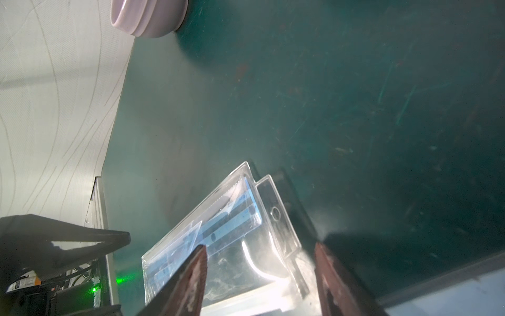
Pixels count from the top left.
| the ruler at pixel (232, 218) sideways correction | left by 2.3 cm |
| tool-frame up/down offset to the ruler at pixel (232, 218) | down by 2.3 cm |
